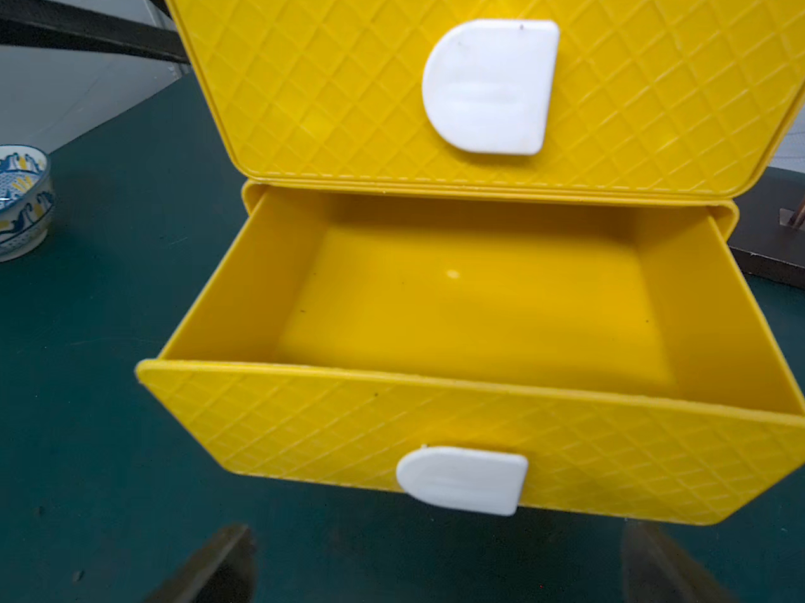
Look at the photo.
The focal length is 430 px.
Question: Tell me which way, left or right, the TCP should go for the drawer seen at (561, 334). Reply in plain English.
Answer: To grasp the drawer seen at (561, 334), the jaws have to slide right.

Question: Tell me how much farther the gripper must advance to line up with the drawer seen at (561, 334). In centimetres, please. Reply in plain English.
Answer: Depth-wise, along the approach, the drawer seen at (561, 334) lies in front of the fingers by 11.6cm.

